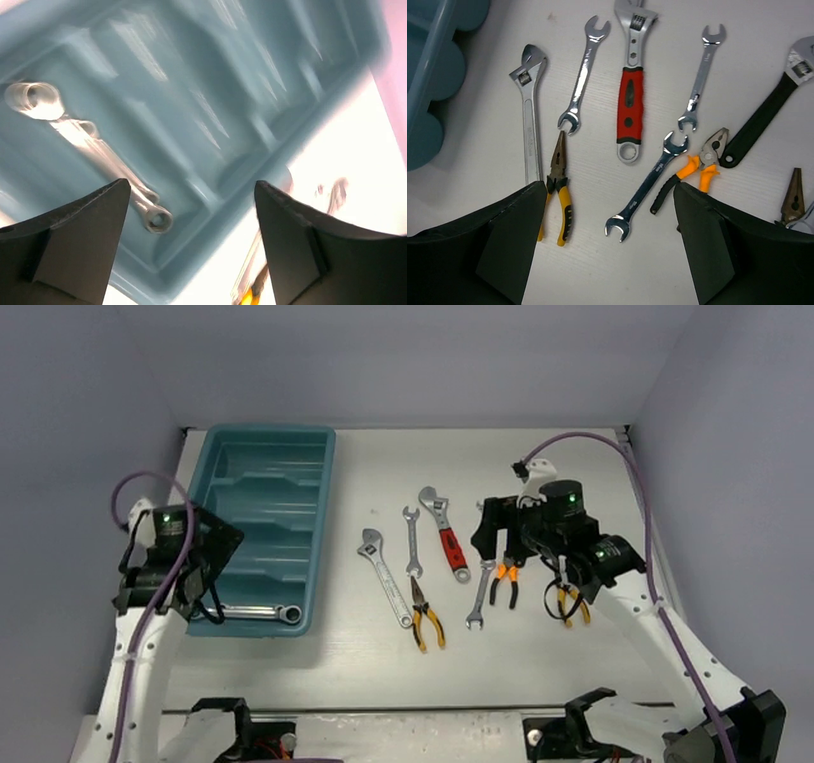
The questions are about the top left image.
Operator: Distance of the combination wrench at 95,159 from the lens in mm? Use a full sentence.
Robot: The photo places the combination wrench at 95,159 at a depth of 293 millimeters.
Operator: What's the distance to the point at 132,188 from the camera position in mm? Use a full sentence.
Robot: The scene depth at the point at 132,188 is 313 millimeters.
Operator: Which is at less depth: the point at 188,18 or the point at 44,126? Use a full sentence.
Robot: The nearer to the camera, of the point at 188,18 and the point at 44,126, is the point at 44,126.
Operator: Compare the depth of the point at 136,224 and the point at 100,201; which is closer to the camera? Use a full sentence.
Robot: When the point at 136,224 and the point at 100,201 are compared by distance to the camera, the closer is the point at 100,201.
